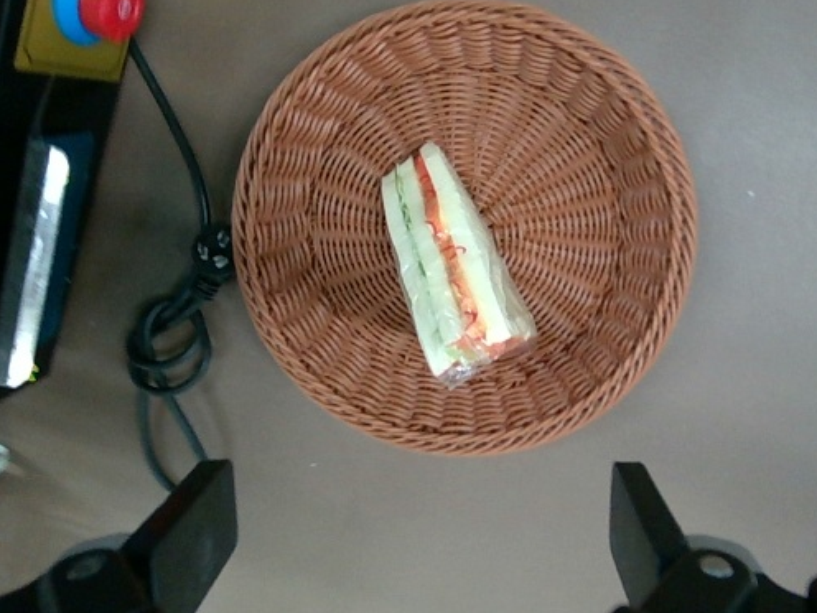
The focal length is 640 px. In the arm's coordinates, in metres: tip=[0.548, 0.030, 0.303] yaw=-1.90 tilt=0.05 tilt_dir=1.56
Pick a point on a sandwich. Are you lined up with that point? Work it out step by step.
Sandwich: at (450, 272)
Going straight down, the gripper lands at: (466, 299)
Error right in the picture ≈ -0.010 m
Error up in the picture ≈ 0.011 m
Picture right, in the arm's axes = (cos(yaw), sin(yaw)) = (cos(-1.90), sin(-1.90)) = (-0.323, -0.946)
Picture up, in the arm's axes = (-sin(yaw), cos(yaw)) = (0.946, -0.323)
Move = error right × picture right + error up × picture up = -0.010 × (-0.323, -0.946) + 0.011 × (0.946, -0.323) = (0.014, 0.006) m
Goal = tip + move = (0.548, 0.030) + (0.014, 0.006) = (0.562, 0.036) m
Length of the move = √(0.014² + 0.006²) = 0.015 m
Lined up (within 0.02 m)? 0.015 < 0.02, so yes
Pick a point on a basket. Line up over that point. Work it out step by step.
Basket: at (578, 224)
Going straight down, the gripper lands at: (466, 299)
Error right in the picture ≈ 0.072 m
Error up in the picture ≈ 0.029 m
Picture right, in the arm's axes = (cos(yaw), sin(yaw)) = (cos(-1.90), sin(-1.90)) = (-0.323, -0.946)
Picture up, in the arm's axes = (-sin(yaw), cos(yaw)) = (0.946, -0.323)
Move = error right × picture right + error up × picture up = 0.072 × (-0.323, -0.946) + 0.029 × (0.946, -0.323) = (0.004, -0.077) m
Goal = tip + move = (0.548, 0.030) + (0.004, -0.077) = (0.552, -0.047) m
Length of the move = √(0.004² + (-0.077)²) = 0.077 m
Already lined up (within 0.02 m)? 0.077 ≥ 0.02, so no
